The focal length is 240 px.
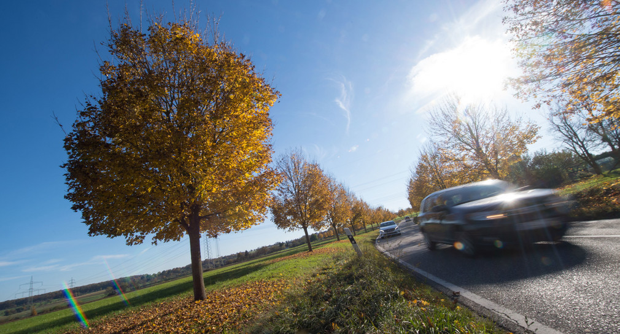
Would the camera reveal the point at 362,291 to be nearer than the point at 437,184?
Yes

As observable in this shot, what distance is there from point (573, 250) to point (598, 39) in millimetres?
8579

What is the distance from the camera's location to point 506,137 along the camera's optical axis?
58.3 ft

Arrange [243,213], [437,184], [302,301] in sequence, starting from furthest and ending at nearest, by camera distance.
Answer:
[437,184], [243,213], [302,301]

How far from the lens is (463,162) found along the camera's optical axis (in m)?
19.3

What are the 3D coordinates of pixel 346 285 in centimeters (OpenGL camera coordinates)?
(69, -223, -446)

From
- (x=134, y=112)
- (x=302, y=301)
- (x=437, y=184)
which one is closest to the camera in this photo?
(x=302, y=301)

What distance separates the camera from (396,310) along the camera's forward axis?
113 inches

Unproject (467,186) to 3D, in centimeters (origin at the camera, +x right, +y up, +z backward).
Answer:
(425, -52, -638)

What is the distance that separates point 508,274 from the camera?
367 centimetres

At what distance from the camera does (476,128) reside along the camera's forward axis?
18156mm

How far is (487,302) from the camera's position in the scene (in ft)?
9.57

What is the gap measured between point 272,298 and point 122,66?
779 cm

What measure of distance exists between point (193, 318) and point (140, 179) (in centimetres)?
360

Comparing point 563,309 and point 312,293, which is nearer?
point 563,309

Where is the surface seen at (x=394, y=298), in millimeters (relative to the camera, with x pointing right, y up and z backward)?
(1203, -1868, -3365)

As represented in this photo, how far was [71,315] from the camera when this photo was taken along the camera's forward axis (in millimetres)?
11805

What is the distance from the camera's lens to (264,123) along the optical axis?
7969 millimetres

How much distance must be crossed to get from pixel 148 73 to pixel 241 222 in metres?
5.33

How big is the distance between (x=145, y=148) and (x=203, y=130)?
1482 millimetres

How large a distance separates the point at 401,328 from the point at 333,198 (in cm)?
2473

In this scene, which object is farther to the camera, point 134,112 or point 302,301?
point 134,112

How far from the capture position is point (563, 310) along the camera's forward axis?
235 cm
